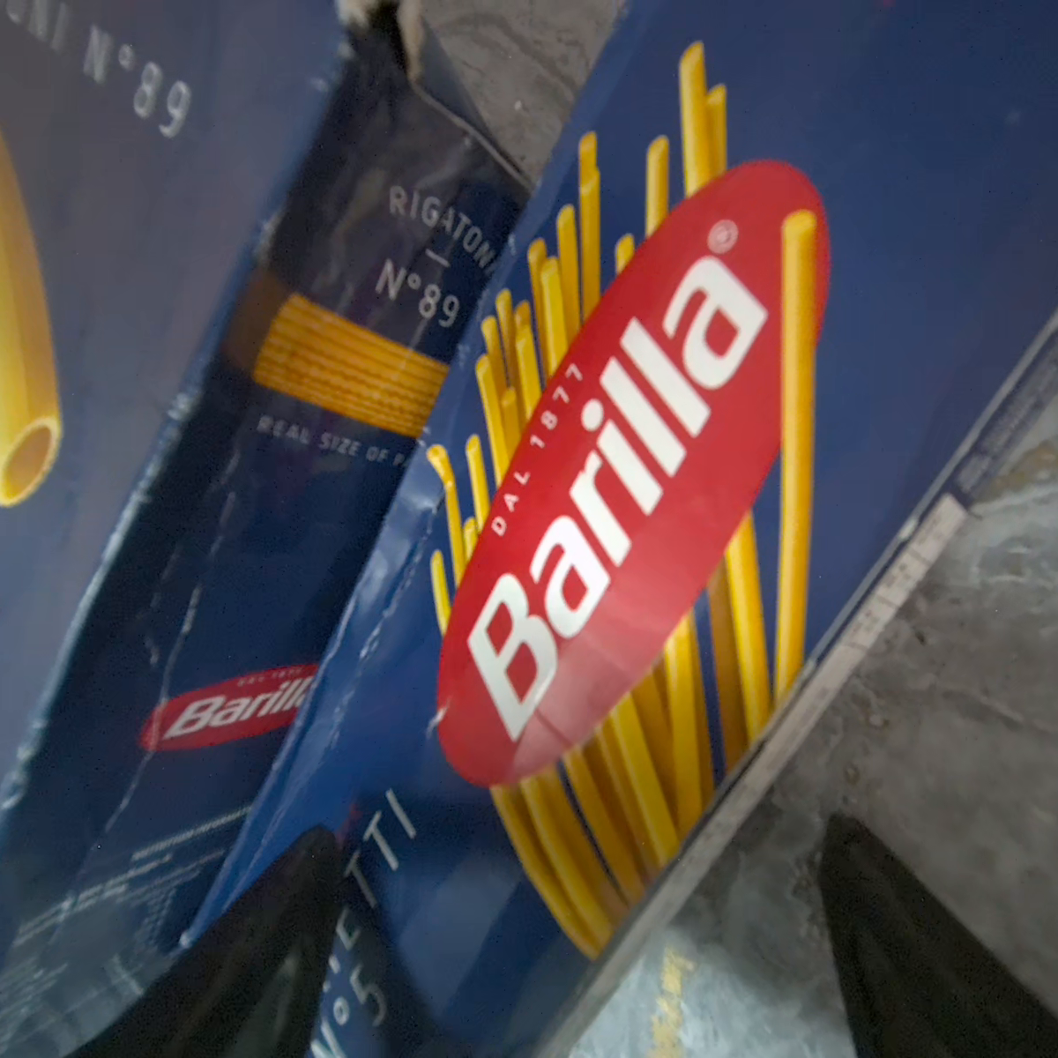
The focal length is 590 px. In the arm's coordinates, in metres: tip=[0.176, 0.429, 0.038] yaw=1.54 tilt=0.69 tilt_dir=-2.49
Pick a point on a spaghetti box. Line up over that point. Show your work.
Spaghetti box: pixel (841, 226)
Where the gripper would land: (567, 855)
Offset right in the picture ~ 0.044 m
Offset up in the picture ~ 0.078 m
Picture right, in the arm's axes = (cos(yaw), sin(yaw)) = (cos(1.54), sin(1.54)) = (0.031, 1.000)
Picture up, in the arm's axes = (-sin(yaw), cos(yaw)) = (-1.000, 0.031)
Move = offset right * picture right + offset up * picture up = 0.044 * (0.031, 1.000) + 0.078 * (-1.000, 0.031) = (-0.077, 0.046) m
Goal = tip + move = (0.176, 0.429) + (-0.077, 0.046) = (0.099, 0.475) m
Distance to move = sqrt((-0.077)**2 + 0.046**2) = 0.090 m
Lined up already (within 0.02 m)? 0.090 >= 0.02, so no
